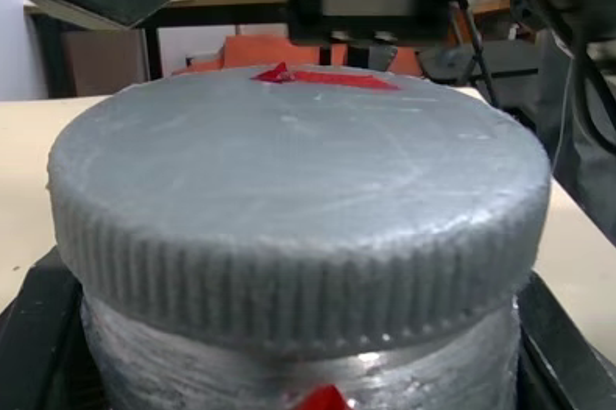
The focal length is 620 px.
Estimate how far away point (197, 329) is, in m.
0.054
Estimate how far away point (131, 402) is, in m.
0.064
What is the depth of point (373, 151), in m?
0.061
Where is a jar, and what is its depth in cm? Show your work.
Location: (234, 173)
Edge pixels: (86, 325), (516, 325)
Apparent span = 516 - 86 = 430 px
True span: about 4.5 cm
Depth = focal length * true span / apparent span = 620 * 4.5 / 430 = 6.5 cm
